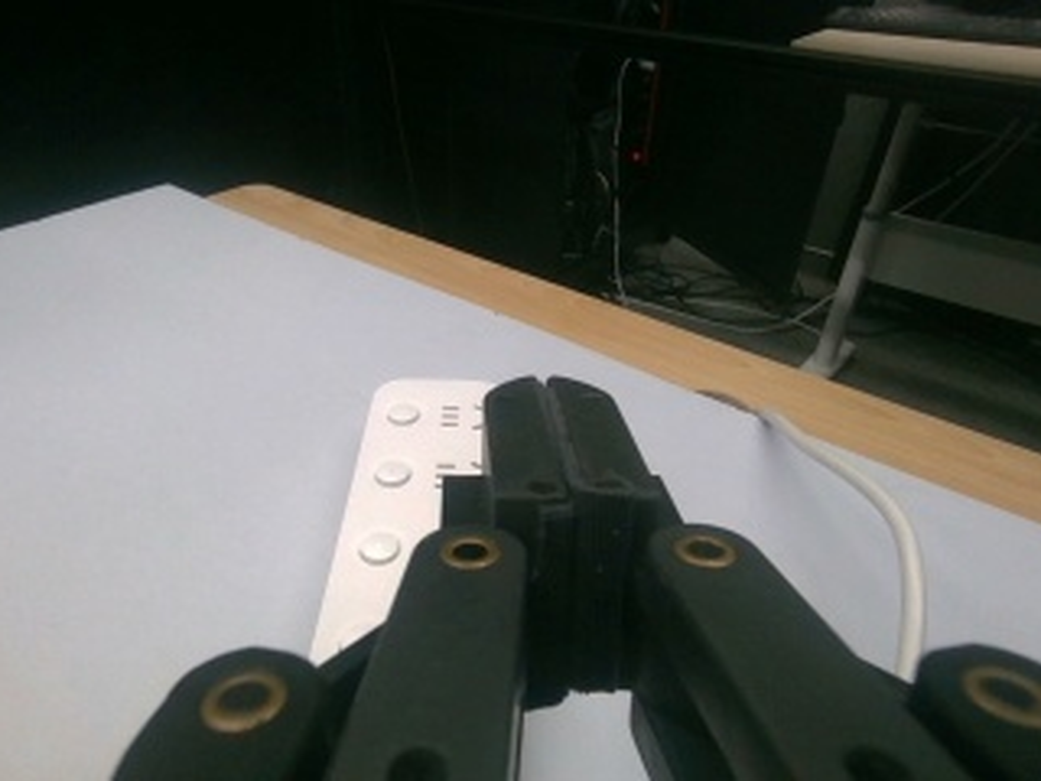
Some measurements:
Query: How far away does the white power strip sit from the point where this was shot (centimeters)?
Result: Close to 33.0 cm.
